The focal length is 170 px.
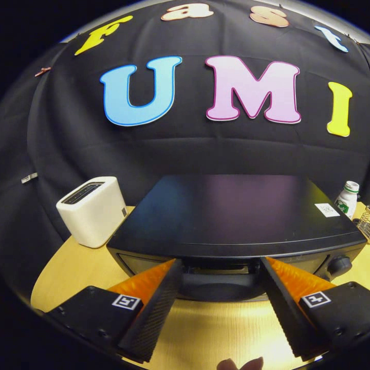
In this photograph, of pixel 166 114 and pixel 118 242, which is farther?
pixel 166 114

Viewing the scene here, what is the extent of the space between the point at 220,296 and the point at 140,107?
60.0 centimetres

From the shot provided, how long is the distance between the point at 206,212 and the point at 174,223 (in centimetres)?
4.4

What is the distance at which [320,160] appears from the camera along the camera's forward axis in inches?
19.87

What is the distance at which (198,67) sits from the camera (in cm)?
41.8

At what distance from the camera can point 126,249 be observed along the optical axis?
16.4cm

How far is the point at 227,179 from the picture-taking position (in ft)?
0.985

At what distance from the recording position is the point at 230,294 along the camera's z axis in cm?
12.1

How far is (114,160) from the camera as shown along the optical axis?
2.005ft

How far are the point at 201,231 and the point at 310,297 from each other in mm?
136

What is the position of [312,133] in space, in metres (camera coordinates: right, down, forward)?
(0.456, -0.230, 0.464)

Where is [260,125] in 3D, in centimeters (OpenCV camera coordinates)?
(24.1, -23.7, 49.3)

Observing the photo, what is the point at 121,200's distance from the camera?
1.728ft

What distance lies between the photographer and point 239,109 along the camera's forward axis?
0.483 metres

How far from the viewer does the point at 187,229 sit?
0.607 feet

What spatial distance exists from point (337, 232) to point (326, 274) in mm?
81

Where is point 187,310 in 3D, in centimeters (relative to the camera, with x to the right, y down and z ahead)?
(-1.4, 25.5, 22.1)

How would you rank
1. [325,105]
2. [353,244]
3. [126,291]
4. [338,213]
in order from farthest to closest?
[325,105]
[338,213]
[353,244]
[126,291]

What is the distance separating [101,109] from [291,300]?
2.346 ft

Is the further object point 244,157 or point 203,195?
point 244,157

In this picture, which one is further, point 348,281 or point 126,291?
point 348,281

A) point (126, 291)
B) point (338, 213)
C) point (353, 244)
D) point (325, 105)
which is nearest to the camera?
point (126, 291)

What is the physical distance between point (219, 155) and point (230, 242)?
45.5 centimetres
